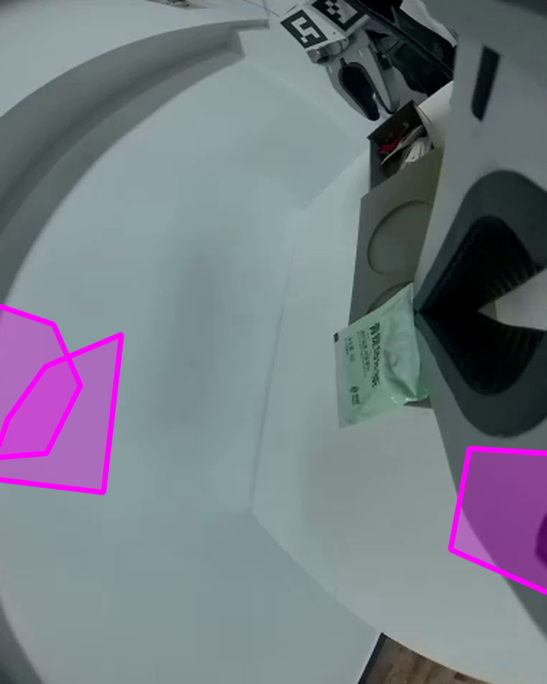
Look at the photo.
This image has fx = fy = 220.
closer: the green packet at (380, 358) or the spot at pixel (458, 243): spot at pixel (458, 243)
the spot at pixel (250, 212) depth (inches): 20.4
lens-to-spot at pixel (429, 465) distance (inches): 6.1
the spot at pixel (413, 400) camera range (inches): 4.6
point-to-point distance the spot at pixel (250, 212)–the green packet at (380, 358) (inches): 21.0
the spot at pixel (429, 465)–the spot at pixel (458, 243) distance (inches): 7.7
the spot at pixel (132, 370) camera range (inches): 14.6
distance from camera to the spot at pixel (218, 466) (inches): 16.1
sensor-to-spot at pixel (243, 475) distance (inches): 16.7
